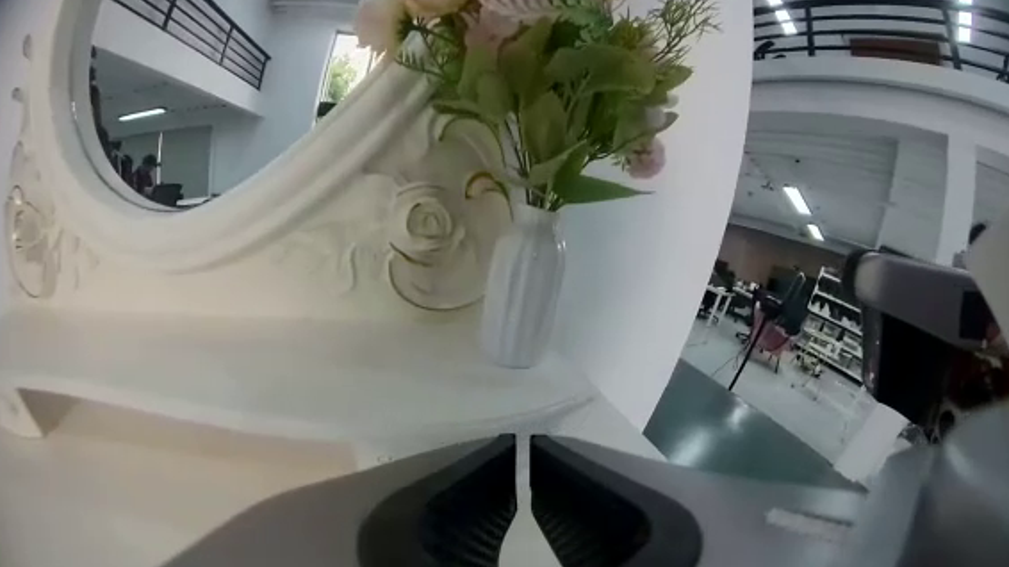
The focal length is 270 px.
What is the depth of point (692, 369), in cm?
237.0
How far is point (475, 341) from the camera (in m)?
0.24
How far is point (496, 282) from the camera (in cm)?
19.7
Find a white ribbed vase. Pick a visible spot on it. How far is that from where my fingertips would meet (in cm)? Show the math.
Where the fingertips would meet: pixel (538, 435), depth: about 11.0 cm
White ribbed vase: pixel (525, 289), depth: about 19.1 cm
Ahead = object depth - fingertip depth = 19.1 - 11.0 = 8.1 cm
Right of the fingertips: about -0.4 cm
Down from the fingertips: about -6.9 cm
Total distance = sqrt(ahead^2 + right^2 + down^2) = sqrt(8.1^2 + (-0.4)^2 + (-6.9)^2) = 10.6 cm
